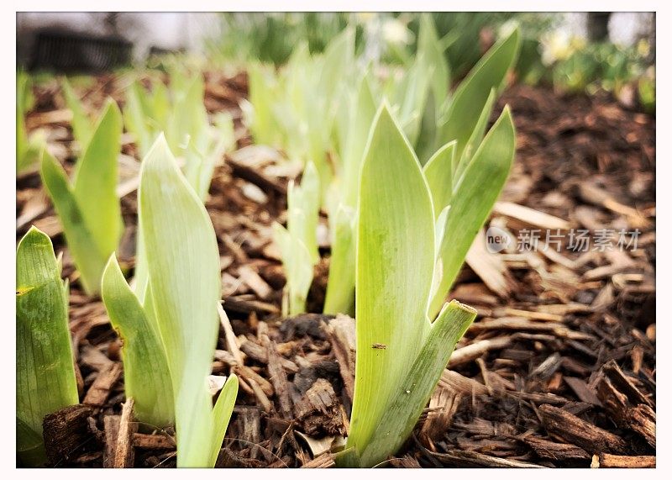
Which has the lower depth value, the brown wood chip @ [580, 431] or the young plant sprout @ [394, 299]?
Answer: Of the brown wood chip @ [580, 431] and the young plant sprout @ [394, 299], the shallower in depth is the young plant sprout.
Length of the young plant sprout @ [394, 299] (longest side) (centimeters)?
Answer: The object referred to as the young plant sprout @ [394, 299] is roughly 13 centimeters long.
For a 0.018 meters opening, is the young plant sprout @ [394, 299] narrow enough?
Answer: No.
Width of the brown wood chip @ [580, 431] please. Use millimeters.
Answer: Edge to edge, the brown wood chip @ [580, 431] spans 11 millimeters.
